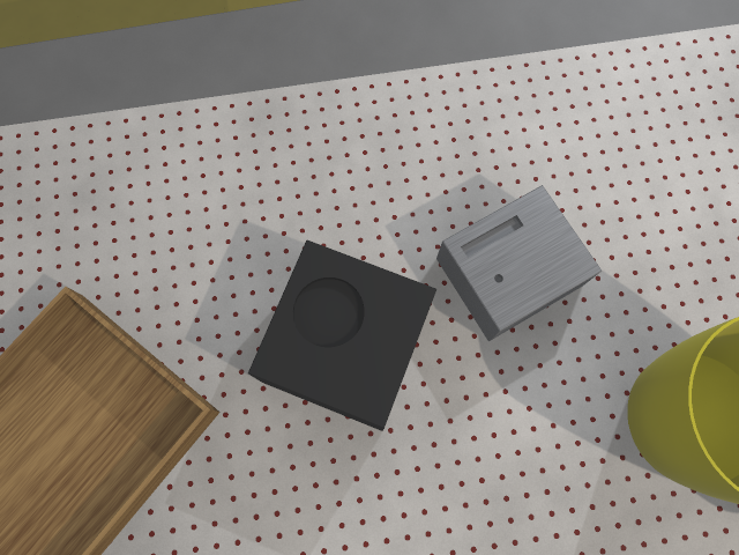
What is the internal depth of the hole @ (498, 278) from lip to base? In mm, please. 4
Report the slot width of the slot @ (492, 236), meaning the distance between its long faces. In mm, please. 7
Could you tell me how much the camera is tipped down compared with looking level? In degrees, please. 75
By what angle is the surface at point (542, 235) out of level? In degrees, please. 0
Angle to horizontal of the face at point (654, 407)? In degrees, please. 87
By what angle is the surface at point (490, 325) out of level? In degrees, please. 89
